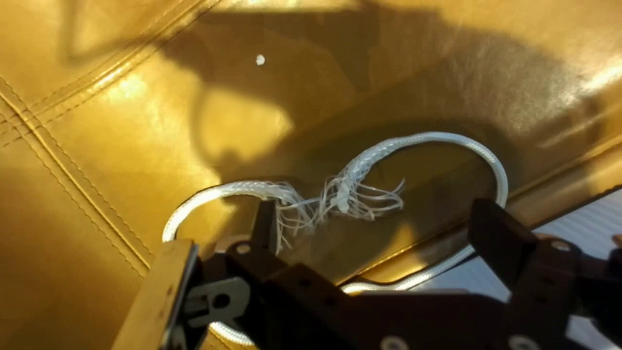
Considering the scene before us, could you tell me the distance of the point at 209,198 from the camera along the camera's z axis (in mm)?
232

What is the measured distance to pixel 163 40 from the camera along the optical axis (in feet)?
0.685

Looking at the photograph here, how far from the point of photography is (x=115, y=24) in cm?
20.5

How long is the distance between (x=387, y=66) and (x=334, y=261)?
13.6cm

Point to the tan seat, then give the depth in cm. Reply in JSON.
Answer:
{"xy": [62, 204], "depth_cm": 21.7}

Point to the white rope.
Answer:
(437, 137)

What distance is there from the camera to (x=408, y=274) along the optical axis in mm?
253

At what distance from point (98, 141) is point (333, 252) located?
16.7 cm

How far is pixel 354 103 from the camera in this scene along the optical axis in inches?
8.90

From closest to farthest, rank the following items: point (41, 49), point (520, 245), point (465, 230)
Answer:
point (520, 245)
point (41, 49)
point (465, 230)

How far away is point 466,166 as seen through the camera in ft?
0.785

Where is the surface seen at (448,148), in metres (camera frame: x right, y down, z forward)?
(0.091, -0.018, 0.235)

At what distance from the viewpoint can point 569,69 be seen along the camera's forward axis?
0.226 metres

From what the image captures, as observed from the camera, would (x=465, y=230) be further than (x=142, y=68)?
Yes

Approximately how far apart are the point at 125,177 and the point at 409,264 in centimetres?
19.9

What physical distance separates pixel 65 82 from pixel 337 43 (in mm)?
162

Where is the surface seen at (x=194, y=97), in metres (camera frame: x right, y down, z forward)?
(-0.071, -0.048, 0.219)

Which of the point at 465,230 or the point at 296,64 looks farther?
the point at 465,230

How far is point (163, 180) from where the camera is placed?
230 millimetres
